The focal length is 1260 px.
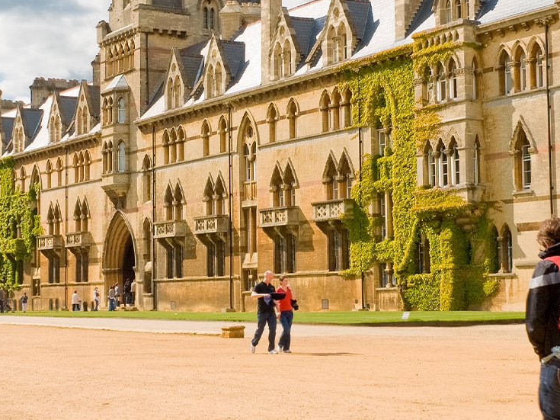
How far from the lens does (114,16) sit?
71.0 metres

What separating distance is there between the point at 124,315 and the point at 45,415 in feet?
139

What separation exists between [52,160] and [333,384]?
6218 centimetres

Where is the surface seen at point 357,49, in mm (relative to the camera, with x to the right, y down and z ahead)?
(3247, -6720, 52721)

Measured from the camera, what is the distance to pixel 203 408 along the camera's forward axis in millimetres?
15751

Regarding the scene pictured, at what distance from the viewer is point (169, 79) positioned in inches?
2592

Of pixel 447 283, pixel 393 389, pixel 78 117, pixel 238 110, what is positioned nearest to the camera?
pixel 393 389

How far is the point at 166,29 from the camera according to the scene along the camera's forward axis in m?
69.1

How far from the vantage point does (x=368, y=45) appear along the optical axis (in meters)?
52.2

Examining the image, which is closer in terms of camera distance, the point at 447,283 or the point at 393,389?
the point at 393,389

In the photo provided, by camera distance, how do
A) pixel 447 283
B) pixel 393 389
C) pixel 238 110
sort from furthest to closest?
pixel 238 110 → pixel 447 283 → pixel 393 389

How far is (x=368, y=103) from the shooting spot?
5080 cm

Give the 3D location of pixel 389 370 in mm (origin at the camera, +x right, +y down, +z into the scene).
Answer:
(1856, 2707, 21448)

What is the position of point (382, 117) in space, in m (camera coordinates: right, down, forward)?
(4.08, -3.66, 50.13)

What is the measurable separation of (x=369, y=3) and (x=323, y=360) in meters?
32.6

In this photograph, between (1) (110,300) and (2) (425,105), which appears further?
(1) (110,300)

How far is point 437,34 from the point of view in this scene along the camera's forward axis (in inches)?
1844

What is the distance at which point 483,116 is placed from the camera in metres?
45.8

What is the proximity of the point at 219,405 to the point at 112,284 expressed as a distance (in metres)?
56.4

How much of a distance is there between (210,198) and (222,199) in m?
1.29

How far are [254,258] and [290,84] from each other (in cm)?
842

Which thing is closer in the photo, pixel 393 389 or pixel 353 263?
pixel 393 389

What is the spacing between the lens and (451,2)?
154 ft
